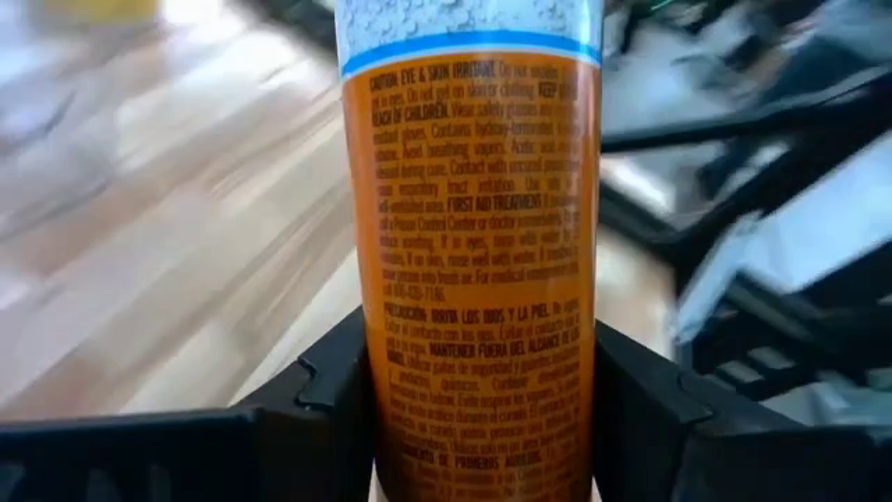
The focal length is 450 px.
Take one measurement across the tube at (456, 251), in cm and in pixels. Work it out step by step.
Real span ~ 4.0 cm
Opposite edges: (358, 251), (591, 251)
Span in pixels = 591 - 358 = 233 px
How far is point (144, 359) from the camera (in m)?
0.28
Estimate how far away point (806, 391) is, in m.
0.66
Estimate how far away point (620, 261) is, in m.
0.57
